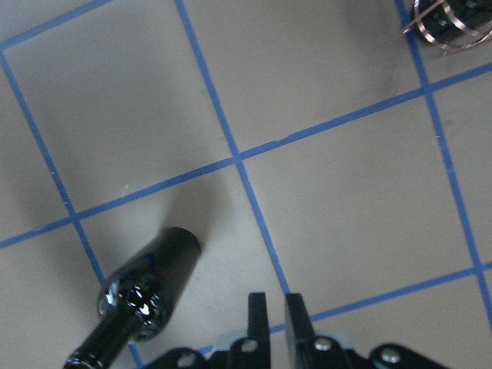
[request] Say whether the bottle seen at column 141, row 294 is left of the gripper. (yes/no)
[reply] Yes
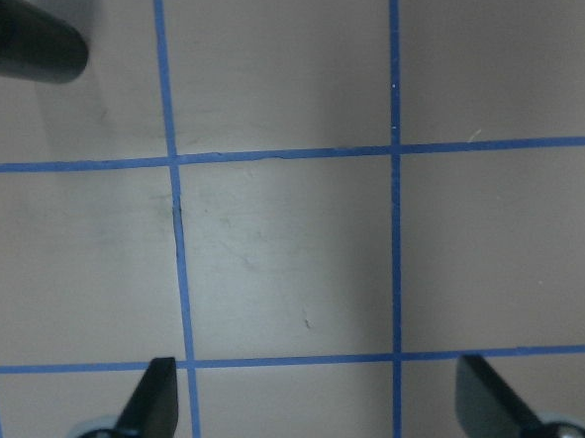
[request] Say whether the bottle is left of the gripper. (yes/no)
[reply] Yes
